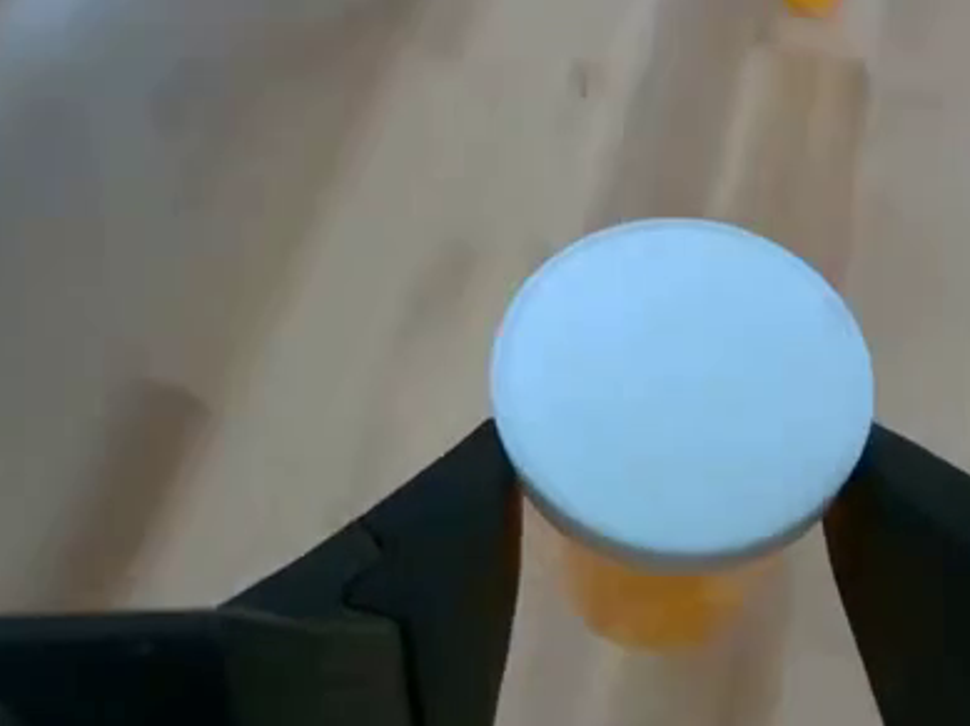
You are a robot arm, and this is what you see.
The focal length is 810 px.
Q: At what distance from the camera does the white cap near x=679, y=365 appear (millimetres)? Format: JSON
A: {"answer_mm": 95}
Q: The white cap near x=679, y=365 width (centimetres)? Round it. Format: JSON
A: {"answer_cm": 4}
